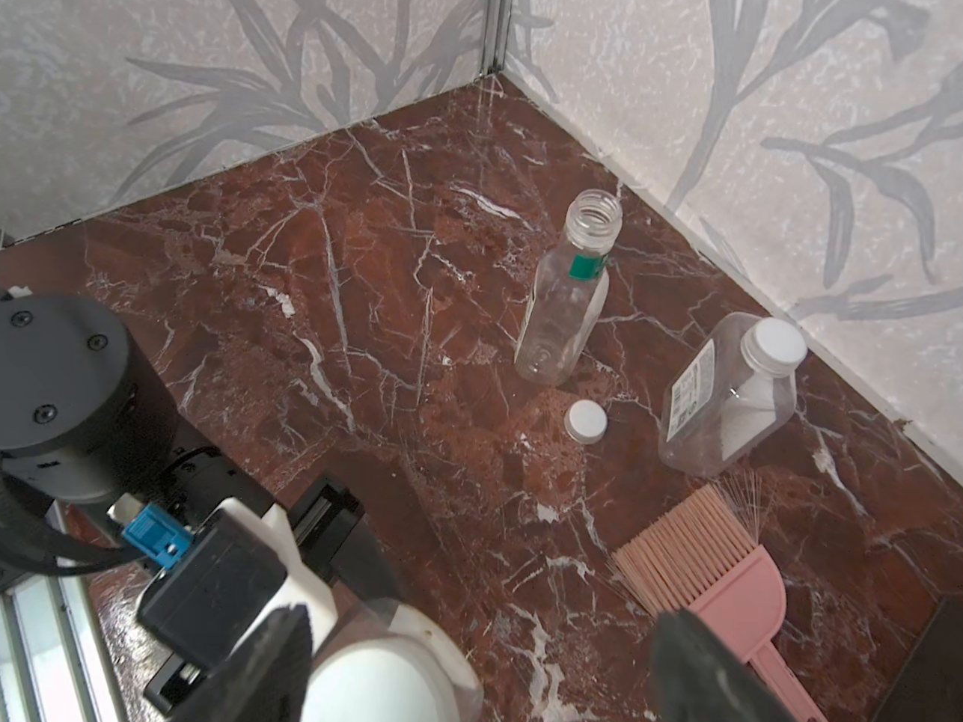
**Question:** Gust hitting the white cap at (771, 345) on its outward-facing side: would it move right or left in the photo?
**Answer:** left

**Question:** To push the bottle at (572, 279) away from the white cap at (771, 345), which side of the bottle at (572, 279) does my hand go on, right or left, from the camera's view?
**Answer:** right

